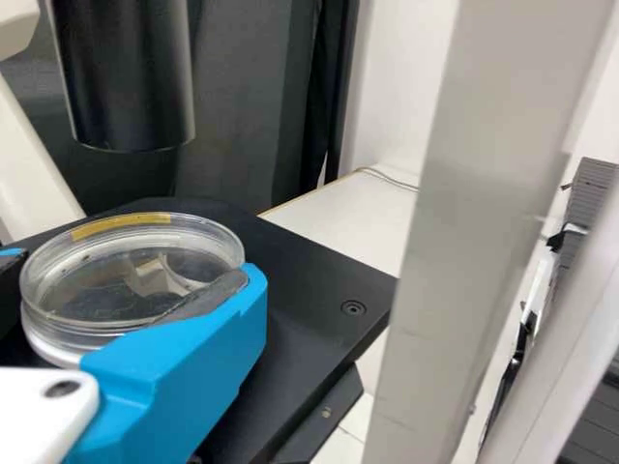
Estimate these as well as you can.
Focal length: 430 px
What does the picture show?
A gripper with blue fingers is at a clear round dish above a black platform, beneath a dark cylinder.
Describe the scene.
A blue-fingered gripper is around a clear round dish with a strip of yellow tape on its rim. Below is a black platform, with a dark cylinder hanging above it. A pale post stands on the right, in front of a white surface and wall.
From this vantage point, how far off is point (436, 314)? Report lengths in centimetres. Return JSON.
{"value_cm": 10.1}
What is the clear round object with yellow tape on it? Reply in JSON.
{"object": "petri dish"}
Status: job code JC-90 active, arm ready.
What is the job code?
The job code is JC-90.
